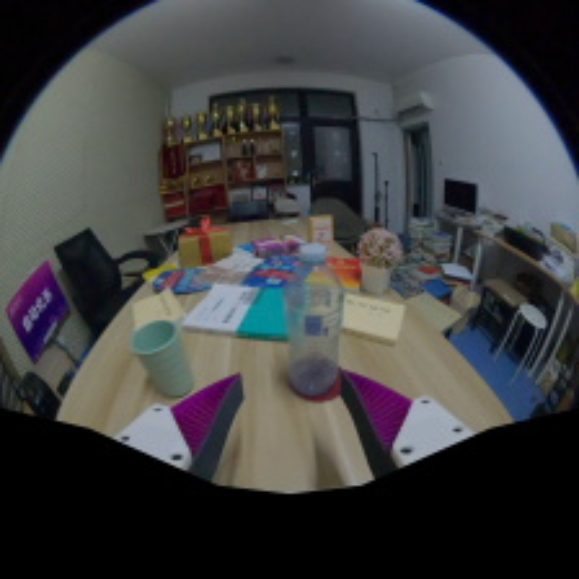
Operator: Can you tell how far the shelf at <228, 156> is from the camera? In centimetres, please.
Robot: approx. 271.4 centimetres
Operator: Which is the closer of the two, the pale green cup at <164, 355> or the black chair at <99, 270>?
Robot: the pale green cup
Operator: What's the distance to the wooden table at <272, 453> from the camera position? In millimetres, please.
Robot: approx. 223 millimetres
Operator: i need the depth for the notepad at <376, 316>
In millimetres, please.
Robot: approx. 461 millimetres
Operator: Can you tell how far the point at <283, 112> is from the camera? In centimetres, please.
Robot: approx. 268.4 centimetres
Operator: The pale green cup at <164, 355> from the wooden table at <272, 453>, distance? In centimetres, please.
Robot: approx. 19.0 centimetres
